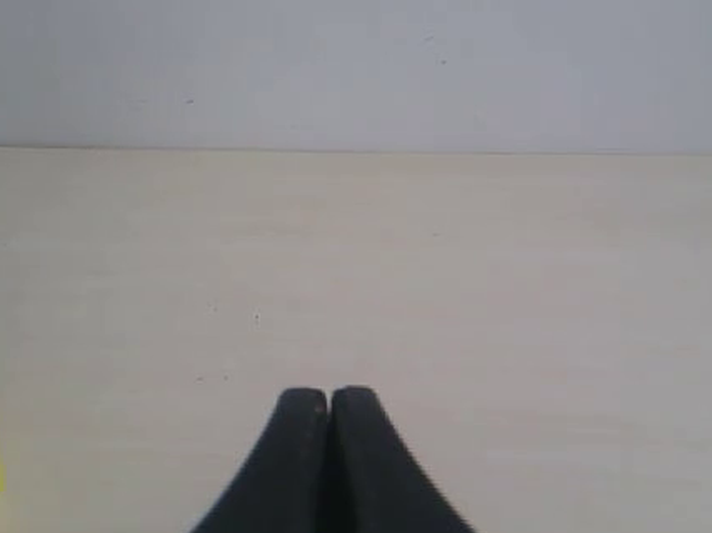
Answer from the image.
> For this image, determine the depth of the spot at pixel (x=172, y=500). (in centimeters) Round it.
Approximately 35 cm.
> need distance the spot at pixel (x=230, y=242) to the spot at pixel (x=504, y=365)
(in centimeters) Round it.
They're about 20 cm apart.
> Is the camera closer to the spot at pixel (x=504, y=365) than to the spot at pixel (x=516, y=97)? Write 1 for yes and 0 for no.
1
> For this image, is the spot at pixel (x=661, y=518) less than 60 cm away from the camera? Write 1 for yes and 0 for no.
1
